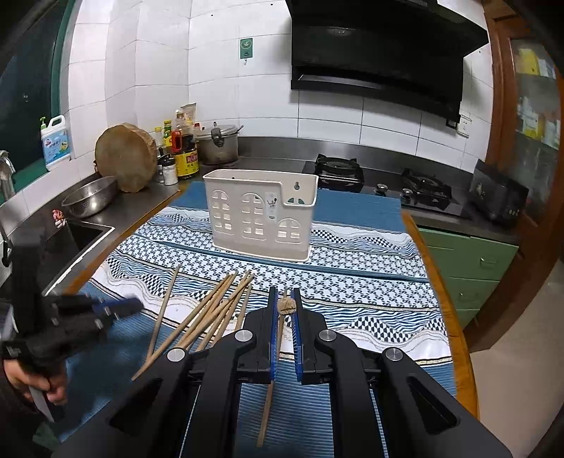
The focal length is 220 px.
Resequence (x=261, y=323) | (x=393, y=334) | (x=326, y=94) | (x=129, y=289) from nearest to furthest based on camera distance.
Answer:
(x=261, y=323) → (x=393, y=334) → (x=129, y=289) → (x=326, y=94)

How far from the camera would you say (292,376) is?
221mm

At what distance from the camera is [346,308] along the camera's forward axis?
305 millimetres

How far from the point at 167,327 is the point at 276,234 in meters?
0.231

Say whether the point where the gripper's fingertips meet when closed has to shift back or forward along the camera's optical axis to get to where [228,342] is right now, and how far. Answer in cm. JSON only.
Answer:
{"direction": "back", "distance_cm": 5.2}

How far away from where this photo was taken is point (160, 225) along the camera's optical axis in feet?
1.624

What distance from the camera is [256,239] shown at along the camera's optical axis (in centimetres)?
37.8

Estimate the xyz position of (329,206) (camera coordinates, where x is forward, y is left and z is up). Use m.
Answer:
(0.563, -0.128, 0.089)

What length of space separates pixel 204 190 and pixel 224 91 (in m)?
0.728

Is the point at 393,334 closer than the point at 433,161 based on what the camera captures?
Yes

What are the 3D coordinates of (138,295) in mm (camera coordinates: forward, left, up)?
(308, 248, -96)

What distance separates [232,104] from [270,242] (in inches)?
39.53

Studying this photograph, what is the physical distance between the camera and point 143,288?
0.324 metres

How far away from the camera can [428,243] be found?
0.647 m

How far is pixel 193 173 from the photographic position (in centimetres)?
86.2

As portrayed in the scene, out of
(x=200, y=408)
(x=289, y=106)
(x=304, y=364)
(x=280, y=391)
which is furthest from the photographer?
(x=289, y=106)

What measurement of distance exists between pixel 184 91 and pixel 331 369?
54.32 inches

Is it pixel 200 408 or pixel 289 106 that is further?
pixel 289 106

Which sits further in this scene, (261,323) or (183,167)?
(183,167)

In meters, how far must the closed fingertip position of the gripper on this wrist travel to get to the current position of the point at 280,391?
0.156

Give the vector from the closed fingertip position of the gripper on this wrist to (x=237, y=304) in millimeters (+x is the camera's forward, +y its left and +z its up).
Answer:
(181, 67, -61)

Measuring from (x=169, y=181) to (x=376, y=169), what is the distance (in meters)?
0.993

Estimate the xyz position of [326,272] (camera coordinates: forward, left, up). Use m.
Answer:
(0.366, -0.079, -0.056)

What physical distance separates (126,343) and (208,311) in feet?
0.468

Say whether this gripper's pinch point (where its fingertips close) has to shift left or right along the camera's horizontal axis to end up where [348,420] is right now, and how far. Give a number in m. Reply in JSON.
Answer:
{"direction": "right", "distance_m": 0.017}

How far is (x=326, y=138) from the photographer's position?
3.347 ft

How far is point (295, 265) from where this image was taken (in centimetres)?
37.6
